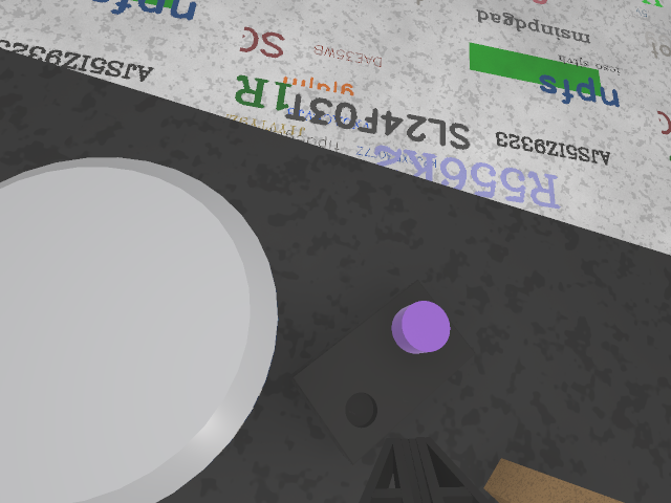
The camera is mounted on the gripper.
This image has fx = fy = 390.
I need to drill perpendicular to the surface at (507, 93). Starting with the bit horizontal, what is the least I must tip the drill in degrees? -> 90
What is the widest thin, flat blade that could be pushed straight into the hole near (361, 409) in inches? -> 0.5
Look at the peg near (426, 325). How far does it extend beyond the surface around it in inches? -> 0.5
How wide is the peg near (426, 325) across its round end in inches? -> 0.8
